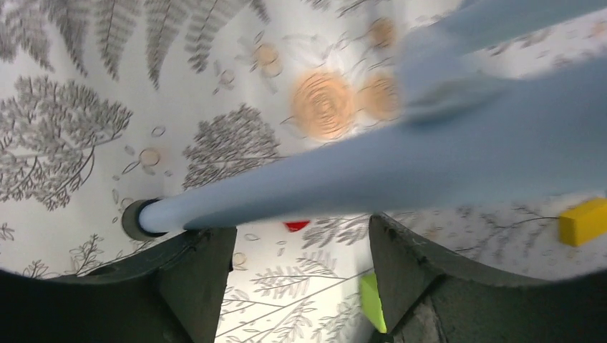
<question>What distance separates the yellow brick at (583, 221) from the camera?</question>
<answer>Approximately 24.5 cm.</answer>
<question>is the yellow brick at (583, 221) more right than the gripper fingers
(Y/N)</question>
<answer>Y</answer>
